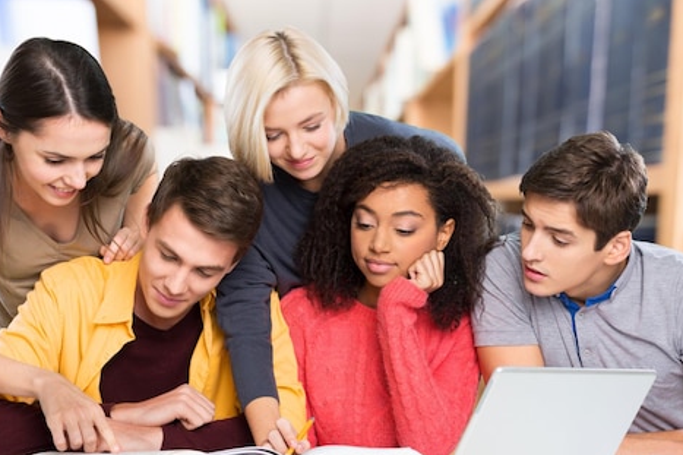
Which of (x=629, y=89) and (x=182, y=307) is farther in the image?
(x=629, y=89)

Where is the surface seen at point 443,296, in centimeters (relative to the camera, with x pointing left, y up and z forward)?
(-17, -11, 122)

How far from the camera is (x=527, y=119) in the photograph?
79.9 inches

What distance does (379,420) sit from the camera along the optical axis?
1.26 metres

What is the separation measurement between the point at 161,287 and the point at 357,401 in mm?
401

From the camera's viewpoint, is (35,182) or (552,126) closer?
(35,182)

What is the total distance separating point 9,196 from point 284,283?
0.49 metres

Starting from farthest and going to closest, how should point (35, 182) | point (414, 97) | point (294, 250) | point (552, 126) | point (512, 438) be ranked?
1. point (414, 97)
2. point (552, 126)
3. point (294, 250)
4. point (35, 182)
5. point (512, 438)

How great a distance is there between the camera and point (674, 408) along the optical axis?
120cm

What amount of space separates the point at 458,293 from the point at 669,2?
637 millimetres

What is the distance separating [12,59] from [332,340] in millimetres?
687

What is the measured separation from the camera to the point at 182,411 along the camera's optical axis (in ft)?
3.45

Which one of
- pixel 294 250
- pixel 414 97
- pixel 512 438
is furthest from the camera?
pixel 414 97

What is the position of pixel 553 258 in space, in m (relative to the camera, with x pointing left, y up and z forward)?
(-0.33, -0.05, 1.13)

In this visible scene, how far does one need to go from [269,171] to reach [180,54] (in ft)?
5.52

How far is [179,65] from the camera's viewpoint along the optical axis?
283 centimetres

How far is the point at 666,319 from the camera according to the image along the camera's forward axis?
116 cm

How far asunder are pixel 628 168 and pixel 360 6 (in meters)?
3.11

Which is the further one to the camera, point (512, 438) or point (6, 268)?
point (6, 268)

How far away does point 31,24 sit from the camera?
154cm

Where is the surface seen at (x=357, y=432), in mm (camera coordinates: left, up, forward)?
(-27, -351, 1254)

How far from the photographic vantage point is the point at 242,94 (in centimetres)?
126

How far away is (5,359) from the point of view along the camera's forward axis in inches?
38.7
